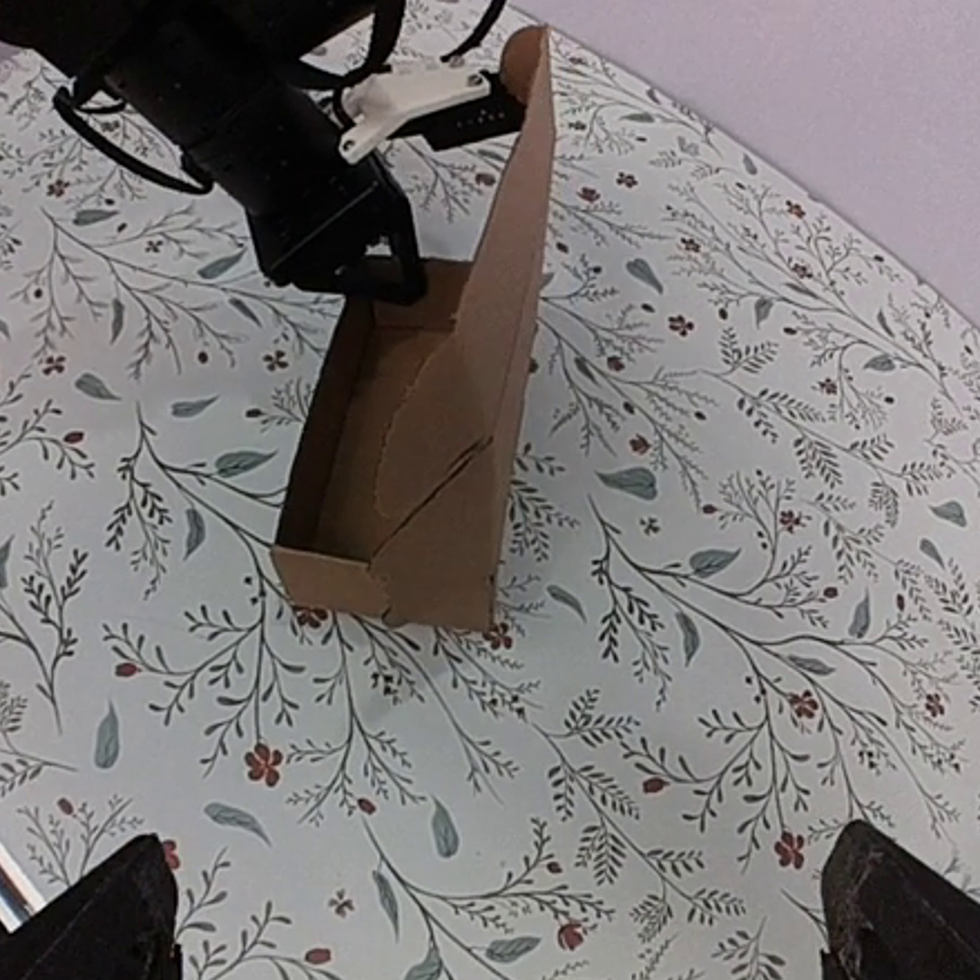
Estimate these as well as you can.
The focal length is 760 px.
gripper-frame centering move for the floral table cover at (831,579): 0.192 m to the right; 0.124 m down.
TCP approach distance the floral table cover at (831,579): 0.276 m.
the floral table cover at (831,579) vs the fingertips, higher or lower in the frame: Higher.
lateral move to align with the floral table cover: 0.192 m to the right.
